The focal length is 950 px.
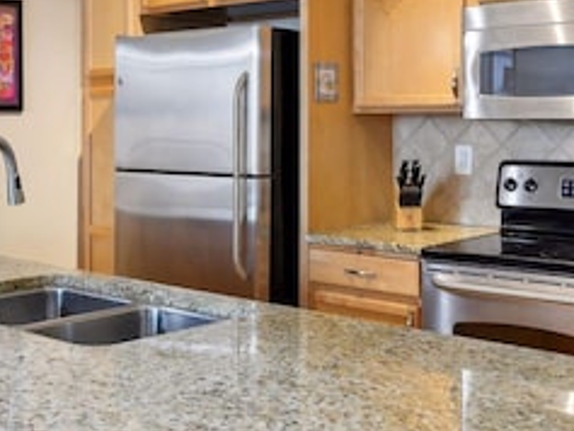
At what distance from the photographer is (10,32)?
3812 millimetres

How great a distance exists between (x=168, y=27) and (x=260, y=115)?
973mm

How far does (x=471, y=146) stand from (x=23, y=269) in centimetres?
183

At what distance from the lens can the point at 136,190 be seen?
3.71 metres

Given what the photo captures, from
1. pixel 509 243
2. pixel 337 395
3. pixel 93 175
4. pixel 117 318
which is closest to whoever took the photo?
pixel 337 395

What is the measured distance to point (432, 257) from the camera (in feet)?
10.1

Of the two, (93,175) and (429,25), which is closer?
(429,25)

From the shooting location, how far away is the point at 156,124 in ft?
11.9

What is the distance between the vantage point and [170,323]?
7.06 feet

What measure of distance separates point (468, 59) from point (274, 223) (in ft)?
2.91

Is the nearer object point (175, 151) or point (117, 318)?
point (117, 318)

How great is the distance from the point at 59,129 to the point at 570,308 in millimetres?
2283

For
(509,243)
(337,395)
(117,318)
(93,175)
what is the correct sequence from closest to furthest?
(337,395), (117,318), (509,243), (93,175)

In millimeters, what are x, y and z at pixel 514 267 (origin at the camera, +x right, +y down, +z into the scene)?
(661, 147, 2879)

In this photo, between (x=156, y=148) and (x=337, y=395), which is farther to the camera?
(x=156, y=148)

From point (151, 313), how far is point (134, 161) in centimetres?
162

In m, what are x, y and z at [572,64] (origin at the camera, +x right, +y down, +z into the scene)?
(0.89, -0.48, 3.03)

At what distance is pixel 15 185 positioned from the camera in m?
1.96

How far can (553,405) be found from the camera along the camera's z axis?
4.51 ft

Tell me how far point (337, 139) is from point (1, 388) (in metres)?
2.29

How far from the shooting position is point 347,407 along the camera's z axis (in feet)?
4.39

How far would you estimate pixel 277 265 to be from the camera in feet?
11.5

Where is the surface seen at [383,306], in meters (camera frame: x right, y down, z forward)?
(0.31, 0.30, 3.22)
